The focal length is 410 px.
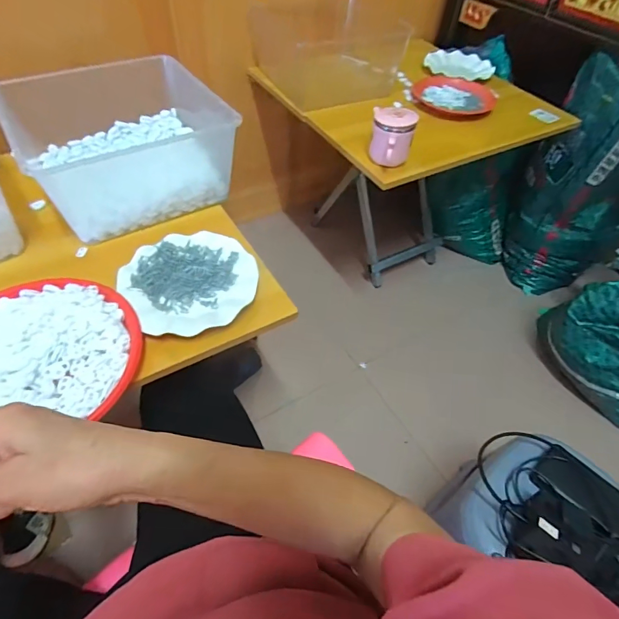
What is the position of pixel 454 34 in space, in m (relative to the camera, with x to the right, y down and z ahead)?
(0.415, -0.790, 1.166)

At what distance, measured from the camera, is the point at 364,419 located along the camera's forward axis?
1029 mm

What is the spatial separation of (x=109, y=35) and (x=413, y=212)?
34.78 inches

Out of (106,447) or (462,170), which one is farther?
(462,170)

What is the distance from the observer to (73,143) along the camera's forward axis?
697 mm

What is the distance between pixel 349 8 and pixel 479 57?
14.38 inches

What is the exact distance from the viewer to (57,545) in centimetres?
76.8

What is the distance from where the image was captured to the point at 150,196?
2.136 ft

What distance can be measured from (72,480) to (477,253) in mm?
1256

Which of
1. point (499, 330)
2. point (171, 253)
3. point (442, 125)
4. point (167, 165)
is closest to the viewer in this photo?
point (171, 253)

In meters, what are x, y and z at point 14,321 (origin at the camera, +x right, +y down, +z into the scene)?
(-0.340, 0.014, 0.468)

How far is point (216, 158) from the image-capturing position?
26.04 inches

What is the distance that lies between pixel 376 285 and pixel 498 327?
0.440 m

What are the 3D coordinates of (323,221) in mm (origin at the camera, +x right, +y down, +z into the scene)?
(47, -300, 1385)

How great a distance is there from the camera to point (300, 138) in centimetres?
127.9

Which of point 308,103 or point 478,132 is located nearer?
point 478,132

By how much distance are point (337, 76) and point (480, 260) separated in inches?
26.93

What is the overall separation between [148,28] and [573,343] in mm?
1171

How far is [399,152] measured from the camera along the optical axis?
0.736m

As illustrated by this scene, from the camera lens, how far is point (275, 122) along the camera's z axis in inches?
48.68

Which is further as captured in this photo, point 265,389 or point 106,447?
point 265,389

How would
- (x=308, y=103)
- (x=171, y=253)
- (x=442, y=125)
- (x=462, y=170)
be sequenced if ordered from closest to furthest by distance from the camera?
(x=171, y=253) < (x=442, y=125) < (x=308, y=103) < (x=462, y=170)

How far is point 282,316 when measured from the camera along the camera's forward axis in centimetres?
52.8
